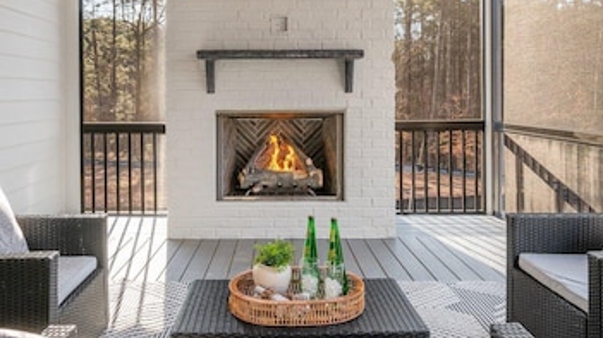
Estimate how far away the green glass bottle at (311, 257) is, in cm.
222.1
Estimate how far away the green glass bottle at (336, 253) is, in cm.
223.4
